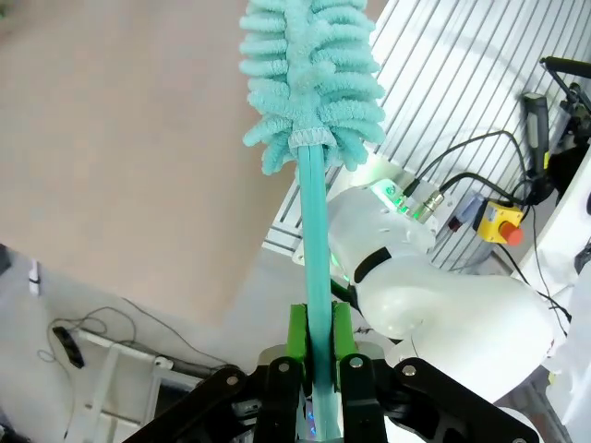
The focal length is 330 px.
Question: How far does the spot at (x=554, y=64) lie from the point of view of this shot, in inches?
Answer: around 14.1 inches

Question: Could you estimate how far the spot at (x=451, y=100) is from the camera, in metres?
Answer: around 0.506 metres

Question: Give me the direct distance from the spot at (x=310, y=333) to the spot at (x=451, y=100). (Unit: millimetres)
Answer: around 526 millimetres

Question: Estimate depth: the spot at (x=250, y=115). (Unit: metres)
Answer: around 0.354 metres

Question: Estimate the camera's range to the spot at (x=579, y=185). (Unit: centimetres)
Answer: around 48.8 centimetres

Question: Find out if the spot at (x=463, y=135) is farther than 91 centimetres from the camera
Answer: no

